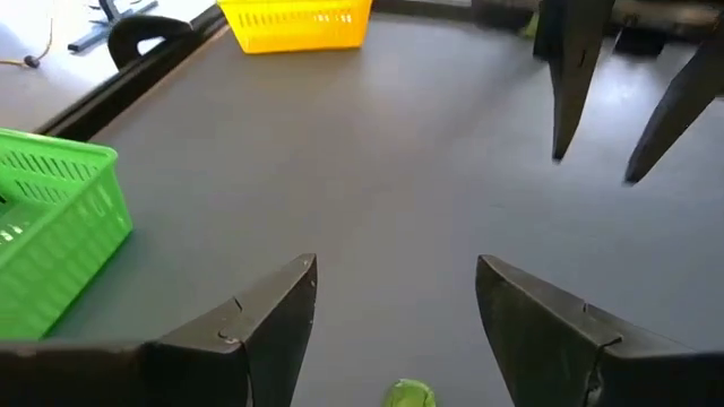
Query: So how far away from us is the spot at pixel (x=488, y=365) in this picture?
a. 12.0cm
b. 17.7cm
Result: b
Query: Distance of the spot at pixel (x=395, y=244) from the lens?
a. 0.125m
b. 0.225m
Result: b
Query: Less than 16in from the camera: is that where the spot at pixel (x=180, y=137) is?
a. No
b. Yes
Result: b
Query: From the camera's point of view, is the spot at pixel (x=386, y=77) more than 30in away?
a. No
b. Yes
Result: a
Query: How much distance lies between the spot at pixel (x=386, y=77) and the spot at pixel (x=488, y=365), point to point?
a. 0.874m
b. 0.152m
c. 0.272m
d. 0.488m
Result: c
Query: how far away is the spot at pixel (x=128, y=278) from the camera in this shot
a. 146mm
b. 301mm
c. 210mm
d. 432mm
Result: c
